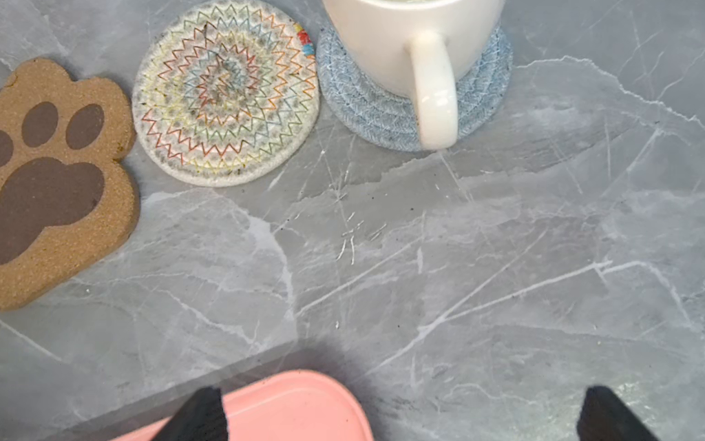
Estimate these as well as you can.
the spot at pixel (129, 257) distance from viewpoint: 259 millimeters.
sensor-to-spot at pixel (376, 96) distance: 245 millimeters.
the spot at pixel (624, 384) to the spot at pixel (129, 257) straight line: 248 millimeters.
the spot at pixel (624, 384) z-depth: 211 millimeters.
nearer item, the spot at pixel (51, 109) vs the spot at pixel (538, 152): The spot at pixel (538, 152).
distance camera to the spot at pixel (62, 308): 260 millimeters.
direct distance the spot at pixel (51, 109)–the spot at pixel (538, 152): 267 millimeters.
